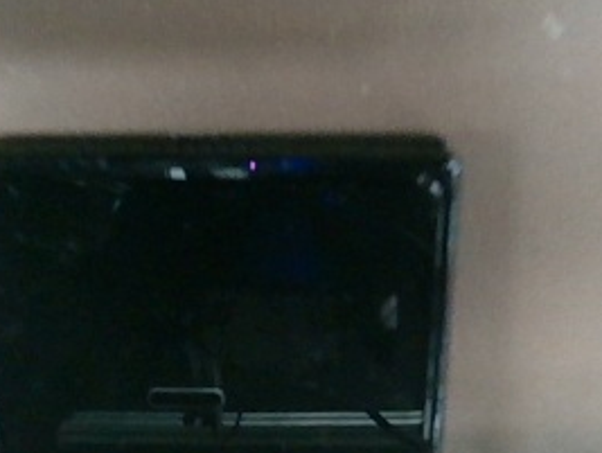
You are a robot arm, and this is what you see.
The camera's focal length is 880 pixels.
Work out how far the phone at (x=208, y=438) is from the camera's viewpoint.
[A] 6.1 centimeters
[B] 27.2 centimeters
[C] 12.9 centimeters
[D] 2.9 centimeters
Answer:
C
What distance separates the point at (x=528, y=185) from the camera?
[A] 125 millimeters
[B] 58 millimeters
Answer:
A
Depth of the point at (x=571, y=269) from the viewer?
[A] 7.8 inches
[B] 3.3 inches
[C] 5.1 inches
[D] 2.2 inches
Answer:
C
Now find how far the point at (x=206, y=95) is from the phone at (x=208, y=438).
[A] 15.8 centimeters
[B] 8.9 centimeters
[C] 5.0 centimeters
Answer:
C
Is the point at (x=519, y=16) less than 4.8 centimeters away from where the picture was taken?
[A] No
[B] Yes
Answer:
A
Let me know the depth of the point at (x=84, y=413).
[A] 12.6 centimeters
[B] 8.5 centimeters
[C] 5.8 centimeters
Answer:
A
